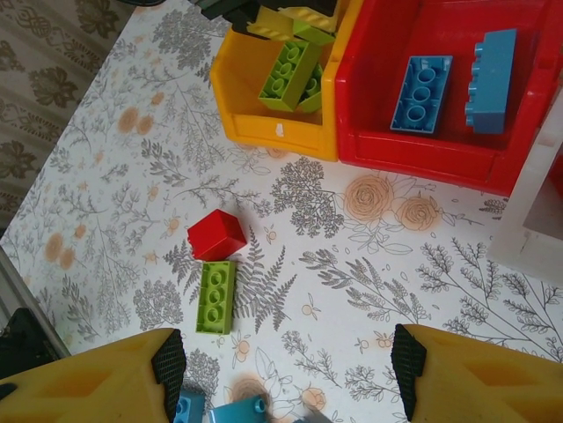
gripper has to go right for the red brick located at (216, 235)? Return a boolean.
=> False
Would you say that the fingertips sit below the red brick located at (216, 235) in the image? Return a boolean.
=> True.
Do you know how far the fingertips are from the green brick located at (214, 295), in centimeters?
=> 24 cm.
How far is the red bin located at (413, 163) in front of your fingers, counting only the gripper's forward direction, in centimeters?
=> 16 cm.
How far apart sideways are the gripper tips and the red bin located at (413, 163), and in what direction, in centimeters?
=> 9 cm to the right.
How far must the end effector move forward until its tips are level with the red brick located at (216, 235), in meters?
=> 0.20 m.
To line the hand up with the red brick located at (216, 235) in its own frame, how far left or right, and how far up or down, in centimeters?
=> 6 cm to the left / 8 cm down.
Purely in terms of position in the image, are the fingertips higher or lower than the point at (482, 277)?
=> Lower.
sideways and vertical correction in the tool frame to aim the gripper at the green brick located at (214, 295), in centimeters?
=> 6 cm to the left / 13 cm down.
